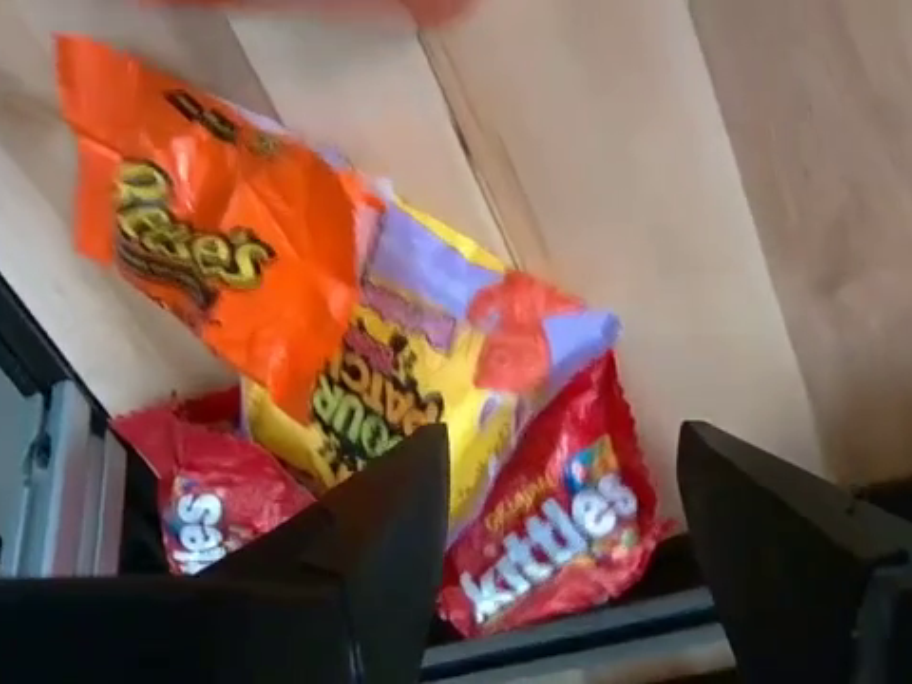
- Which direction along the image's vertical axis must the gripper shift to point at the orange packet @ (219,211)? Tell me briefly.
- In the picture, up.
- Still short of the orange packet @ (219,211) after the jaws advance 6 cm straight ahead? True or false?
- false
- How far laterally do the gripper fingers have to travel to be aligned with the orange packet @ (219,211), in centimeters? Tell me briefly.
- Just about 7.0 cm left.
